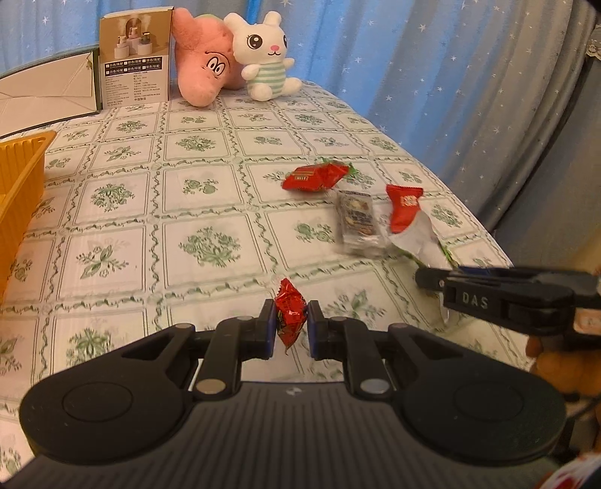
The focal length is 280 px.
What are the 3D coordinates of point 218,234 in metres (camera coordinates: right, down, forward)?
(-0.068, -0.003, 0.247)

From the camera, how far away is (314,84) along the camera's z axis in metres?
0.658

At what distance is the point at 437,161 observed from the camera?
1.001 metres

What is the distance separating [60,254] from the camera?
191 mm

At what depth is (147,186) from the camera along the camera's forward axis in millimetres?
272

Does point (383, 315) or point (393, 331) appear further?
point (383, 315)

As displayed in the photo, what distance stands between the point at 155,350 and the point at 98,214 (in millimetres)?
224

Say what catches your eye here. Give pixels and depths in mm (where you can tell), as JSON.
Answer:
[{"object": "blue curtain", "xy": [432, 75], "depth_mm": 680}, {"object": "pink plush", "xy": [203, 71], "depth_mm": 409}, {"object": "white rabbit plush", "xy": [262, 56], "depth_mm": 427}, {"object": "brown box", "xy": [135, 56], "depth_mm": 354}, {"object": "orange basket", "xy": [19, 187]}, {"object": "small red foil candy", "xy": [289, 312], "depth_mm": 145}]

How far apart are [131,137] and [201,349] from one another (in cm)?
36.3

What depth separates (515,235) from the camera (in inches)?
36.40

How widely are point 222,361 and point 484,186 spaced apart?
3.994 feet

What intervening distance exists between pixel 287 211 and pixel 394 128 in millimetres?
723

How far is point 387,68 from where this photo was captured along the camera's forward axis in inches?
27.91

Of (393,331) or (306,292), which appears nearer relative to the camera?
(393,331)

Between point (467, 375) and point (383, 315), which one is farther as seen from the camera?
point (383, 315)

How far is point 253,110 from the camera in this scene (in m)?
0.455

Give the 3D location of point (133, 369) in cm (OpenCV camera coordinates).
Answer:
(-4.3, 3.5, 6.0)

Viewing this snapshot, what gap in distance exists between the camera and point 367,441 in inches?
1.68
